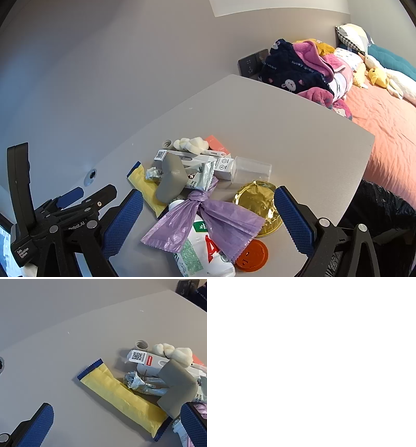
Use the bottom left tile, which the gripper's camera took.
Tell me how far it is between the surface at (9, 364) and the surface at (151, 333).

Roughly 293mm.

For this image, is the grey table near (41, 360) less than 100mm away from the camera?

no

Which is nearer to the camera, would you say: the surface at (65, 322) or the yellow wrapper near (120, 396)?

The yellow wrapper near (120, 396) sits closer.

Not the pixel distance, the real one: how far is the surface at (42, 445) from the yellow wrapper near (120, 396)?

Roughly 126mm.

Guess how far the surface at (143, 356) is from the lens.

I'd estimate 238mm.

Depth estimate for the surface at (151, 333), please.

314mm, roughly.

